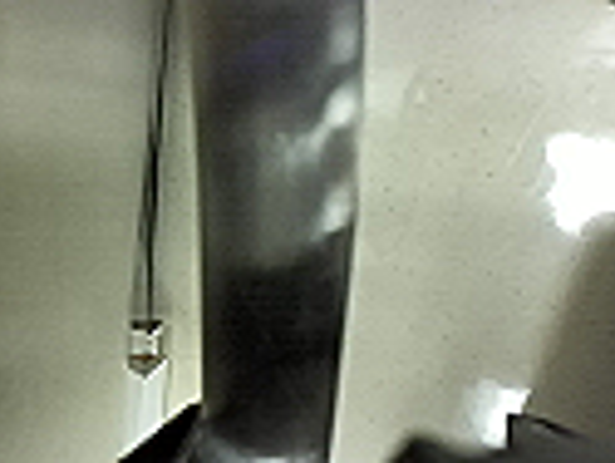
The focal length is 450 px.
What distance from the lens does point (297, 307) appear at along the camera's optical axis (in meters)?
0.146

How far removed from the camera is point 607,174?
609mm

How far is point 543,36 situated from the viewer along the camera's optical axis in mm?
606

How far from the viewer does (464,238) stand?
2.206ft

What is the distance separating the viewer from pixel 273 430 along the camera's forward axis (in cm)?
15.5

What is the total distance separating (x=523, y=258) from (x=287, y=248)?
0.599 meters

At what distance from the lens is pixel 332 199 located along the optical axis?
136 millimetres

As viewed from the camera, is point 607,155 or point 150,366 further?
point 150,366

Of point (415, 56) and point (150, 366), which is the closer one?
point (415, 56)

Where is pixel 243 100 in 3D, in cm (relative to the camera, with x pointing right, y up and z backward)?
(-1.8, 3.7, -12.5)

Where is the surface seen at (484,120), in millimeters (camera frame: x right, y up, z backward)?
(253, 159, -644)

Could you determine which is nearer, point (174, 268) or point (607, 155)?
point (607, 155)

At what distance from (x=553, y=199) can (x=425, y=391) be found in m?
0.352

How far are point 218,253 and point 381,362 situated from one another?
640 millimetres

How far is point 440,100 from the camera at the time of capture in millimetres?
660

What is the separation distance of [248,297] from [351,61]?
3.24 inches

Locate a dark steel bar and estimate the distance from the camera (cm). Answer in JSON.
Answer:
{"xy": [277, 224], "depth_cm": 14.0}

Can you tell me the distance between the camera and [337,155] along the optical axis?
12.6 cm
